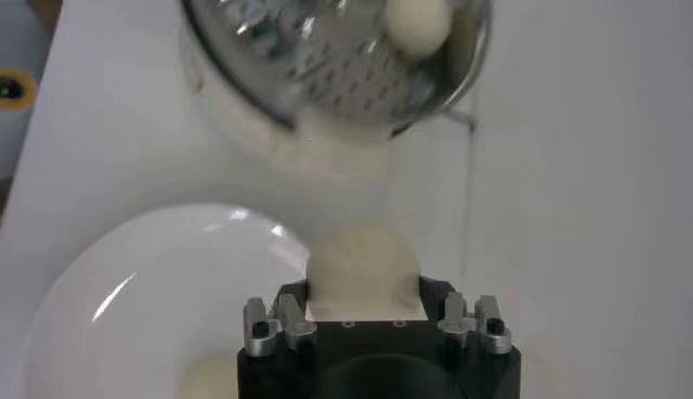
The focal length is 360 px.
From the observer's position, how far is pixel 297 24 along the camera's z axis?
342 mm

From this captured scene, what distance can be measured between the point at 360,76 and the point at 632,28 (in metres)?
0.967

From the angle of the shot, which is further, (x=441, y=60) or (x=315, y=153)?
(x=441, y=60)

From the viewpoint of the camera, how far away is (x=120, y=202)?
386mm

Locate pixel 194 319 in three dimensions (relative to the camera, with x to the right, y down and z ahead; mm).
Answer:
(-176, 129, 404)

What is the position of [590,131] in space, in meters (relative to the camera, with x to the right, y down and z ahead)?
(0.540, -0.166, 0.790)

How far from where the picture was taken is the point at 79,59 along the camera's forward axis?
38.1 cm

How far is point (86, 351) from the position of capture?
353 millimetres

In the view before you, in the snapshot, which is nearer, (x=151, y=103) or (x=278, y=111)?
(x=278, y=111)

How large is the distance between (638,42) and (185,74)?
1111mm

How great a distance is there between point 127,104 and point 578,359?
34.47 inches

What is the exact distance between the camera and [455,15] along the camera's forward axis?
0.385 metres

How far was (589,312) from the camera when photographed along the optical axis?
73.2 centimetres

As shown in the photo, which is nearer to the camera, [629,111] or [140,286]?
[140,286]

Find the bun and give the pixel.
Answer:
(363, 271)

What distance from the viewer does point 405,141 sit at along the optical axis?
567 millimetres

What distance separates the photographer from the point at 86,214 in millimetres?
371

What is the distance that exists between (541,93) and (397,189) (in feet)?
1.374
